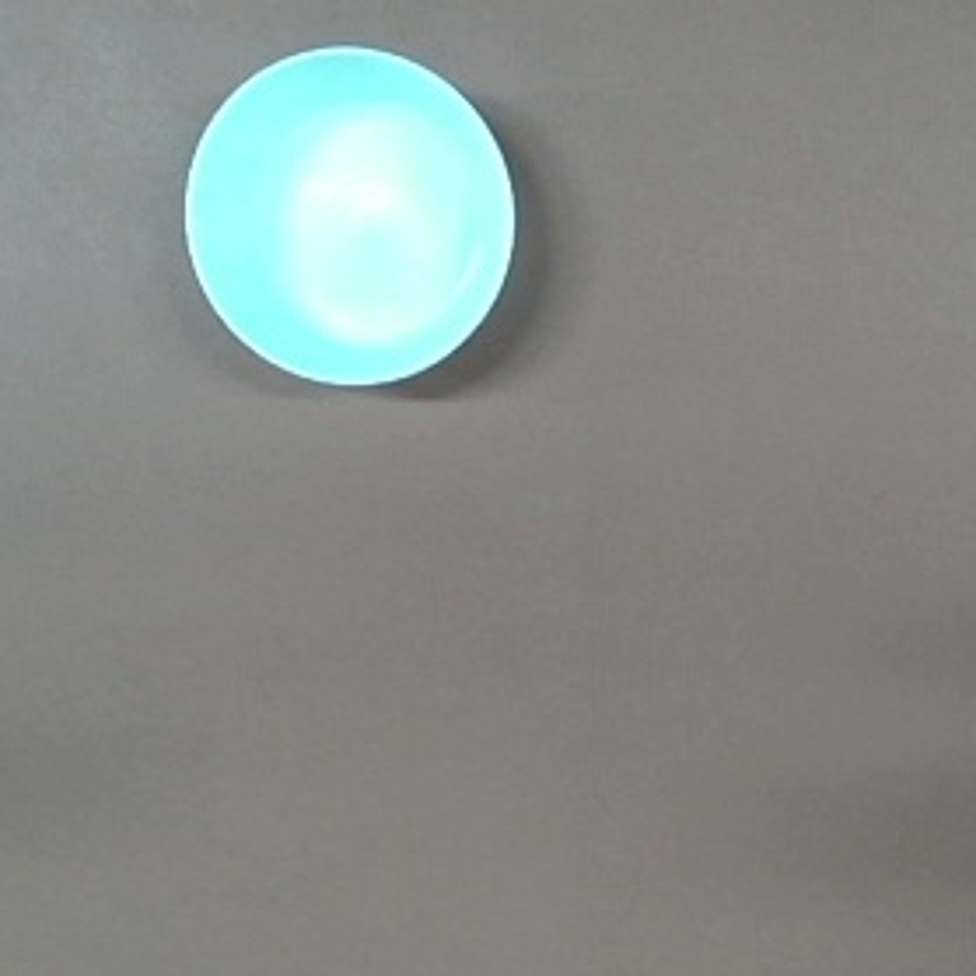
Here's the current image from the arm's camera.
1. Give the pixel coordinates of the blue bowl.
351,215
